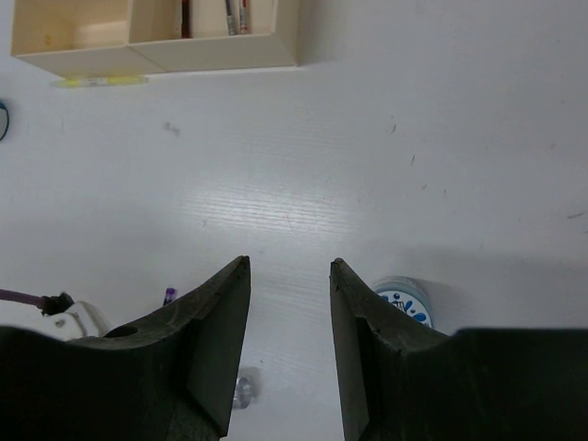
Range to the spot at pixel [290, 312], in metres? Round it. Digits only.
0.40

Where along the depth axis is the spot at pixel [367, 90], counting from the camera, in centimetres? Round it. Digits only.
38

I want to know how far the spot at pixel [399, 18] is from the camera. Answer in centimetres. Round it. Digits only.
37

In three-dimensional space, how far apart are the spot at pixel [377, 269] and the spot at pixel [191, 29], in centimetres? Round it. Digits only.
35

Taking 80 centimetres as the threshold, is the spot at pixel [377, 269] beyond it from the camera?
nope

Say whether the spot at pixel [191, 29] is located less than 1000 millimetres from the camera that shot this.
yep

